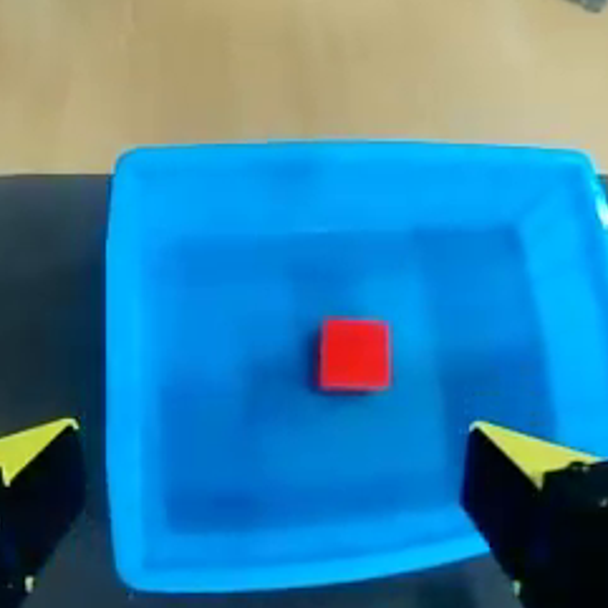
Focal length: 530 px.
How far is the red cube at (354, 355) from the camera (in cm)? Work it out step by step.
Real size ≈ 2.9 cm
Opposite edges: (354, 321), (354, 389)
Apparent size = 389 - 321 = 68 px
Distance = focal length × real size / apparent size = 530 × 2.9 / 68 = 22.6 cm
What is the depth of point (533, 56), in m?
1.34
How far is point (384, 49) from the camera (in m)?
1.29
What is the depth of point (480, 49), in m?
1.33
